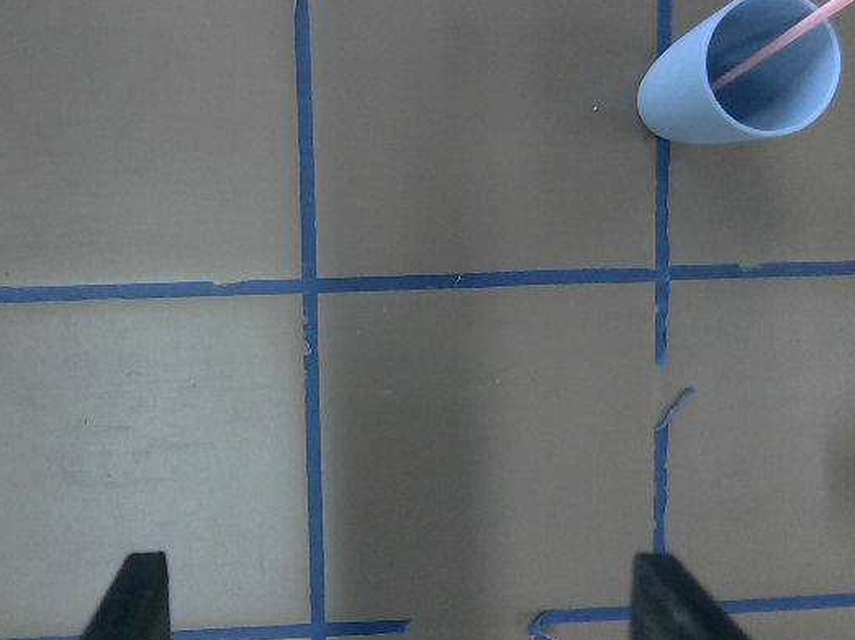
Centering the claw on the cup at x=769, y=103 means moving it 24.9 cm to the right and 14.3 cm up.
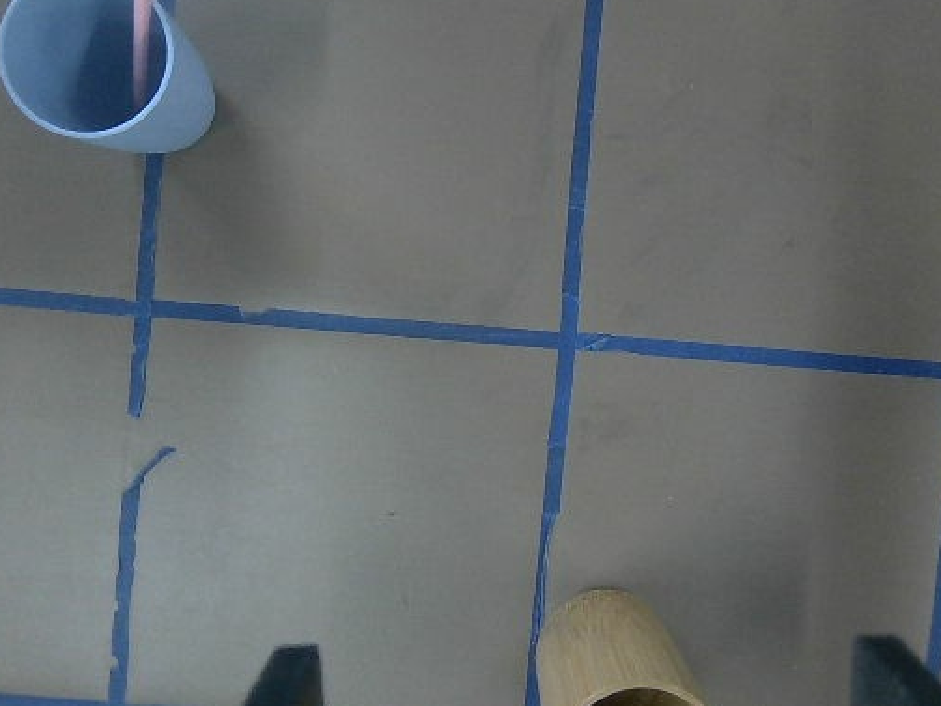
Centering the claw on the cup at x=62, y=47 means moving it 23.9 cm to the left and 18.1 cm up.
